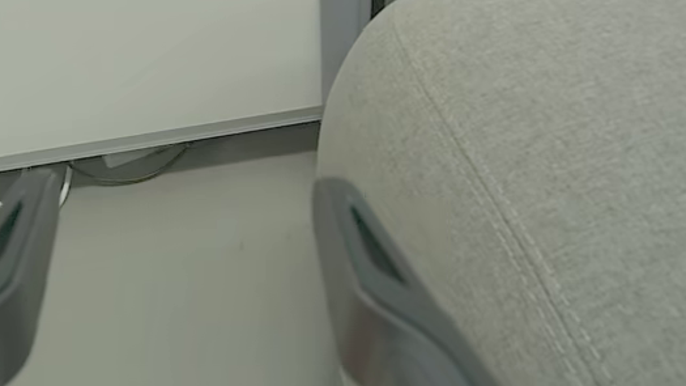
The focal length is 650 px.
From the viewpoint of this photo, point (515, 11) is 344mm away.
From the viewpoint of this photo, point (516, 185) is 261mm away.
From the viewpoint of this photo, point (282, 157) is 817mm away.
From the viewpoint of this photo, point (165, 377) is 574mm away.
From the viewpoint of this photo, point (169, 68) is 672mm away.
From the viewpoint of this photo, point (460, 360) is 75mm away.
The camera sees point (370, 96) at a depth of 362mm.
